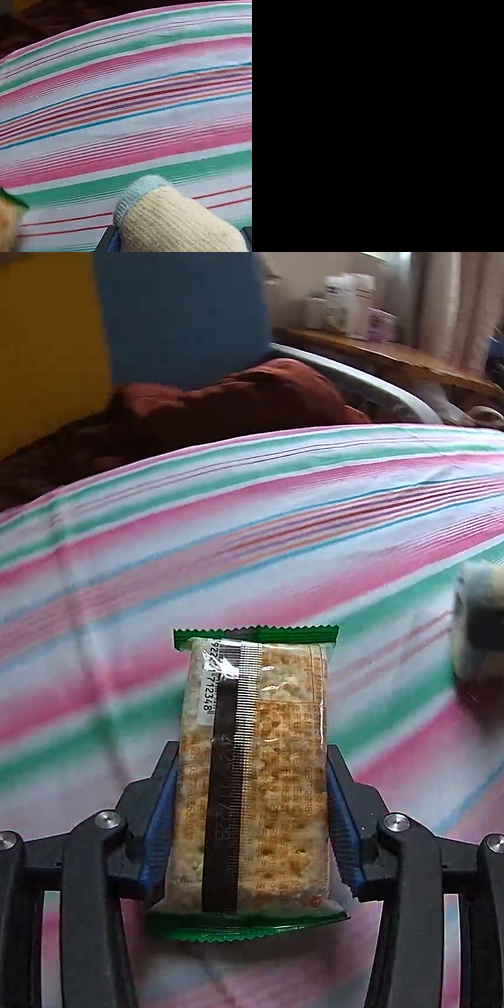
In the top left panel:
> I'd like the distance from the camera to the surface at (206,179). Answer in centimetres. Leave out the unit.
14.7
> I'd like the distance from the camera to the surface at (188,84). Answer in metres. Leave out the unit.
0.192
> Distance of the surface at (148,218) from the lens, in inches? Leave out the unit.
3.9
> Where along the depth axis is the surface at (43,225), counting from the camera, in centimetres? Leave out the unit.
16.1
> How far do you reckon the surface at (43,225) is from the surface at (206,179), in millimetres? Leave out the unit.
120
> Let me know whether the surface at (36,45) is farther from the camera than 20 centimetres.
Yes
